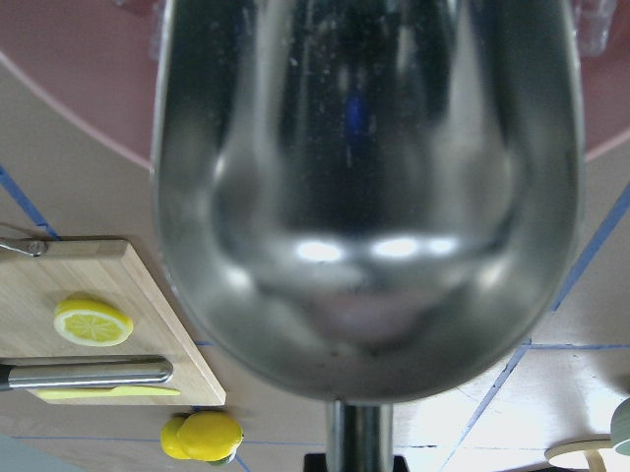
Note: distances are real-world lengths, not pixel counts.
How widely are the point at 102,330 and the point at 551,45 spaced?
391 millimetres

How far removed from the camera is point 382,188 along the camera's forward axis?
0.306 feet

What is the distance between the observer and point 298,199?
9.4cm

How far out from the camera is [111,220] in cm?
32.2

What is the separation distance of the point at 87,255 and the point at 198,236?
273 mm

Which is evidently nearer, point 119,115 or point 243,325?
point 243,325

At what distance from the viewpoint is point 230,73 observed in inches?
3.82

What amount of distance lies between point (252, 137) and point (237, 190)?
0.038 feet

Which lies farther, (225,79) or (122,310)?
(122,310)

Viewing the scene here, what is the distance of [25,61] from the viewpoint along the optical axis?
12.4 cm

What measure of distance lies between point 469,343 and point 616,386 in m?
0.563

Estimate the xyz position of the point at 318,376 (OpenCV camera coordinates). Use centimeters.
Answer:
(0.0, 2.9, 9.4)

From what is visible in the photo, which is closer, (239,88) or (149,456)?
(239,88)

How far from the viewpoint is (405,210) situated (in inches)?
3.67

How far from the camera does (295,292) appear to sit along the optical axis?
0.311 feet

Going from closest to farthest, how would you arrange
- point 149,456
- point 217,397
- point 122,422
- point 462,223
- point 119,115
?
point 462,223 → point 119,115 → point 217,397 → point 122,422 → point 149,456

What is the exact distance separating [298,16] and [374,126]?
0.093ft

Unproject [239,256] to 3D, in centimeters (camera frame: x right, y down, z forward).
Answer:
(-1.6, 0.5, 9.8)

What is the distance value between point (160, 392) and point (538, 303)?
0.534 m

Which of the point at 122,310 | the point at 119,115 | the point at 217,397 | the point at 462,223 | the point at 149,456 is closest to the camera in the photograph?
the point at 462,223

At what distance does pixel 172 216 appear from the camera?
101 millimetres

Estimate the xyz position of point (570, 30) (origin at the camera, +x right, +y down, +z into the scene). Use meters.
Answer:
(0.058, -0.046, 0.103)

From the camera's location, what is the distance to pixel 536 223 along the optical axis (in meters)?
0.096
